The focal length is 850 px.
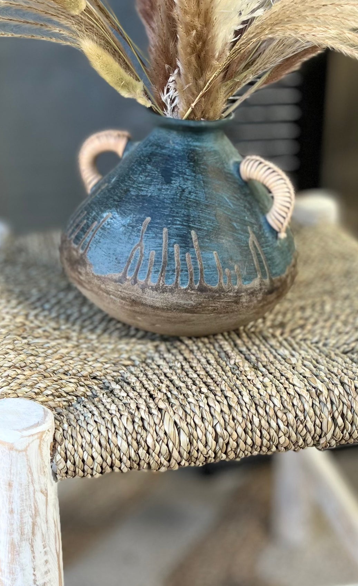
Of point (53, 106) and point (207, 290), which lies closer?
point (207, 290)

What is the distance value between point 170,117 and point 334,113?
159 cm

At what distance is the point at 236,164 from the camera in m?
0.65

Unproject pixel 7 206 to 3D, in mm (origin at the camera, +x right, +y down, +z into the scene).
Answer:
(-274, -139, 1372)

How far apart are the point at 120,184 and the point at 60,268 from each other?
16cm

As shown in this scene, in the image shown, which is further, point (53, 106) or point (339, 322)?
point (53, 106)

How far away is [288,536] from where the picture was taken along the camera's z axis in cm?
105

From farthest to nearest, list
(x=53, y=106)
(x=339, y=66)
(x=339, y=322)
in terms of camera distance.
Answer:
(x=339, y=66) → (x=53, y=106) → (x=339, y=322)

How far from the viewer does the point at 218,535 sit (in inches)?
41.9

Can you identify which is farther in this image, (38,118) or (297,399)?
(38,118)

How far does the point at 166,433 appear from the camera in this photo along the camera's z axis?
55cm

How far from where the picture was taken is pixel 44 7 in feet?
1.96

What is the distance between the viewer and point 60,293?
72cm

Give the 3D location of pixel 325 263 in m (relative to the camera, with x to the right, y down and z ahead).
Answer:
(0.14, -0.03, 0.79)

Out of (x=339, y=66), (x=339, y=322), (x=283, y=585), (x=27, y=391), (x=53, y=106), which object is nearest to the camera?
(x=27, y=391)

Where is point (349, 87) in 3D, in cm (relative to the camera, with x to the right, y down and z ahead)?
(43, -52, 216)

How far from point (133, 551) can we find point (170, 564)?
52 millimetres

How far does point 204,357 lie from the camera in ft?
2.04

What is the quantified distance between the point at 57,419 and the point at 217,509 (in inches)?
24.5

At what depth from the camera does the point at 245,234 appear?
2.06 ft

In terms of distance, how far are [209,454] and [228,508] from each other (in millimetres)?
591

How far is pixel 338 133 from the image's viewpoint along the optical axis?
2187 millimetres

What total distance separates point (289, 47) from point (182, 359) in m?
0.24
